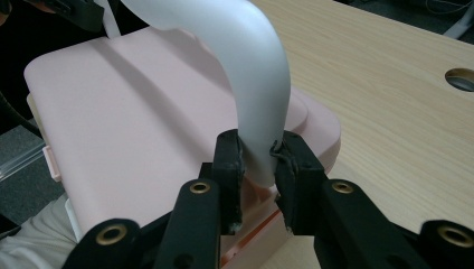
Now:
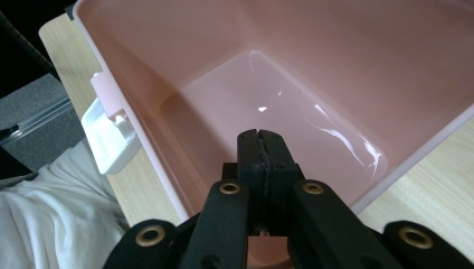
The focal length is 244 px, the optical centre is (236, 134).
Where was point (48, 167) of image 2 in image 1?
[31, 221]
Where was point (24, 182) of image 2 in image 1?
[7, 238]
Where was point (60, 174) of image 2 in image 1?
[43, 228]
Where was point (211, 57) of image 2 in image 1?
hidden
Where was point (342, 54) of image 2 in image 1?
hidden
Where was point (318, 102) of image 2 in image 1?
hidden
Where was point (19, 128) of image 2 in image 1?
[1, 171]
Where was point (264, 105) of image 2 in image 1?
hidden
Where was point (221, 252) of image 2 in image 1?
on the gripper
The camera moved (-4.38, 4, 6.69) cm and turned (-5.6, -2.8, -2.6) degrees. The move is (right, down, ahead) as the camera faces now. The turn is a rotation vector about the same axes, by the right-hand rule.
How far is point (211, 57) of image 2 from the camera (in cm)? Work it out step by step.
In image 1: hidden, so can't triangulate
Estimated depth: about 27.5 cm
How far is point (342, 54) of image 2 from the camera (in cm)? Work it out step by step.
In image 1: hidden, so can't triangulate
Estimated depth: about 19.1 cm
